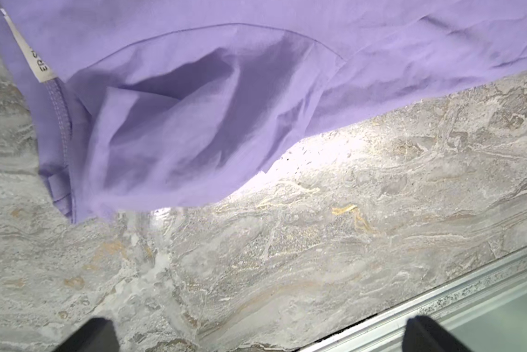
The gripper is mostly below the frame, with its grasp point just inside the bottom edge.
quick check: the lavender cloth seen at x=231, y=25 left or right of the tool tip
left
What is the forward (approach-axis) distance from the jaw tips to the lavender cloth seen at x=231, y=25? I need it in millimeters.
179 mm
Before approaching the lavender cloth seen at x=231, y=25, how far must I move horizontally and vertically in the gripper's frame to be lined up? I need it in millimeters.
21 mm left; 67 mm up
